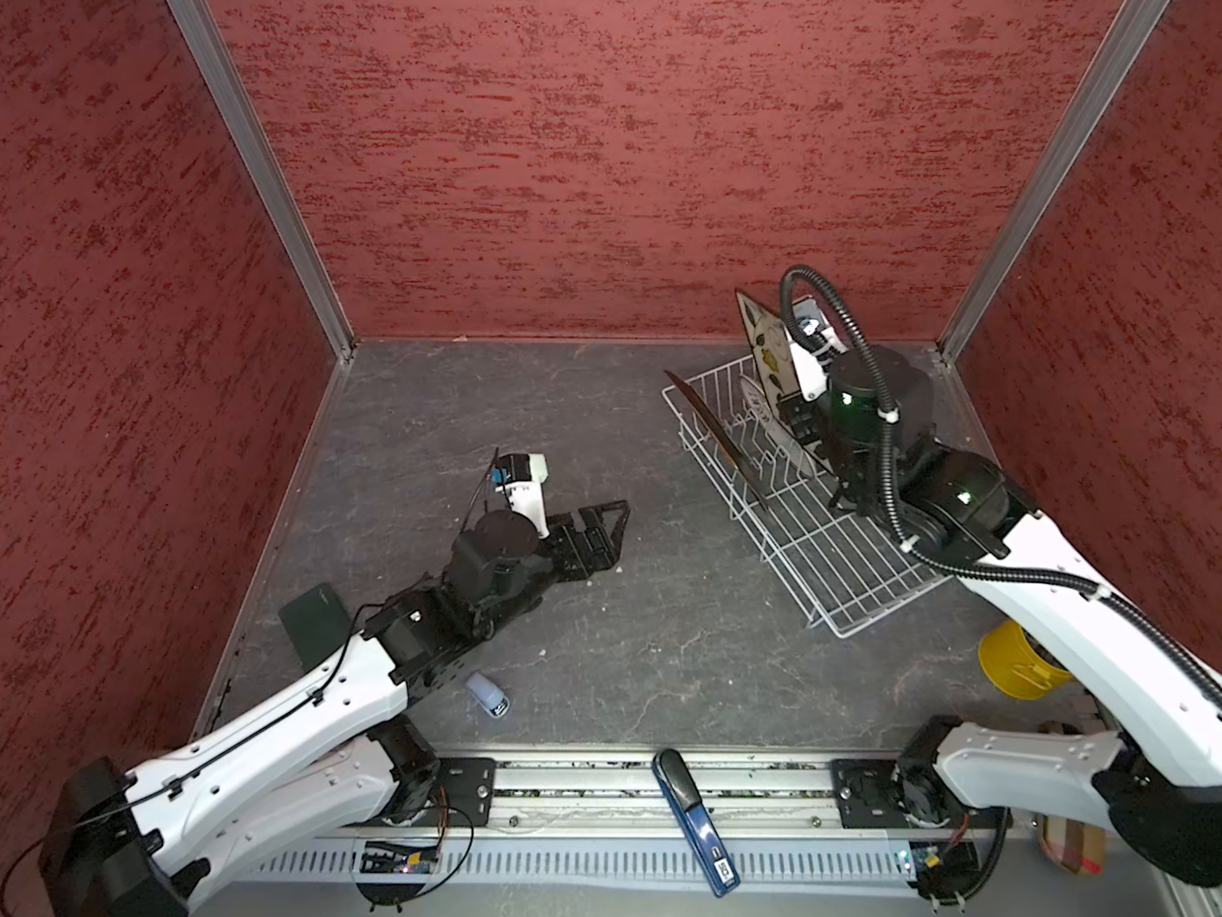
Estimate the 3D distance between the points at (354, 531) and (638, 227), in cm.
66.8
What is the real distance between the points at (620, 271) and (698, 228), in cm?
16.3
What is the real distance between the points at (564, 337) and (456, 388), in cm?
24.5
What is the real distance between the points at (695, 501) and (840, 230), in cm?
52.3
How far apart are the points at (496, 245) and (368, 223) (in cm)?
21.7
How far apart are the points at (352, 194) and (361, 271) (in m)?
0.16
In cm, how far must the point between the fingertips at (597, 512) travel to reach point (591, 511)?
10.3
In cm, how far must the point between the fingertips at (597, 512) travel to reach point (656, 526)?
25.6
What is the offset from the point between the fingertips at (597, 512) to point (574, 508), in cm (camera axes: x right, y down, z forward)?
-4.6, 3.8, 26.1
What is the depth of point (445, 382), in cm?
119.0
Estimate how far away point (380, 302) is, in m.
1.21
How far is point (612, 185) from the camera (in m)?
1.01
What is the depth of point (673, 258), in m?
1.13
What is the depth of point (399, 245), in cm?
111.2
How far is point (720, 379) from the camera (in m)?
1.06
